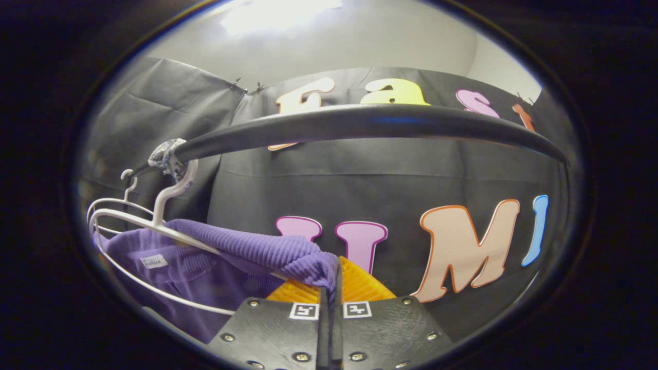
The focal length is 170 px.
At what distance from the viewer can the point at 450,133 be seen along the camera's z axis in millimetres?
57

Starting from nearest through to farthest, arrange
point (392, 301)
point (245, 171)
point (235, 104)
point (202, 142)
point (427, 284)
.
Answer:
point (392, 301)
point (202, 142)
point (427, 284)
point (245, 171)
point (235, 104)

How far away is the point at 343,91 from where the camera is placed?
0.523m

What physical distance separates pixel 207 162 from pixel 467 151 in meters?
0.893

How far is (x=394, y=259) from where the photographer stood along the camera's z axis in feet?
1.081

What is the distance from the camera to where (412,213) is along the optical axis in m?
0.338

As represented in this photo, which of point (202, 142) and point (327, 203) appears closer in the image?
point (202, 142)

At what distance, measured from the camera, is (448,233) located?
0.934ft

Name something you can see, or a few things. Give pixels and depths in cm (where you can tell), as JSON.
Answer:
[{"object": "plain pale ceiling", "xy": [360, 46]}, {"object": "bright light panel", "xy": [277, 10]}, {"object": "black clothes rail", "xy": [370, 121], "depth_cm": 6.3}]

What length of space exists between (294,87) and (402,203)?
2.379ft

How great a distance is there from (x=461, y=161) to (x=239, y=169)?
717 mm

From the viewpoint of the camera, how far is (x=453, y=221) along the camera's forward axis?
282 millimetres

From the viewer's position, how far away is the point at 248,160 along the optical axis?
0.548 meters

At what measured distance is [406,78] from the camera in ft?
1.537

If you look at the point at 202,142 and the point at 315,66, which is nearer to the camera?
the point at 202,142

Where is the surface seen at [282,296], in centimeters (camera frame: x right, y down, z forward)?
(-2.9, 7.4, 7.7)

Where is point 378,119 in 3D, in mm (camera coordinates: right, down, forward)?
(21, -33, 62)

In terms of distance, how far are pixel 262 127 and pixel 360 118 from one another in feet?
0.159
